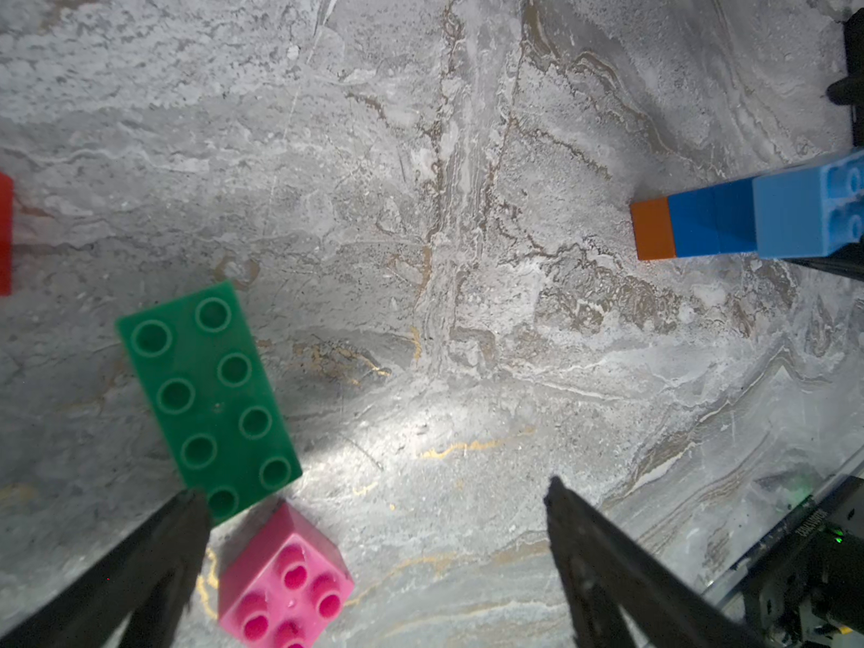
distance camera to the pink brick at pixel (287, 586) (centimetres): 11.4
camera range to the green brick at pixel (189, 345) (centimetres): 10.3
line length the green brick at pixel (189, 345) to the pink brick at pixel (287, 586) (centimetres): 7.7
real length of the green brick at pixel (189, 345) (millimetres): 61
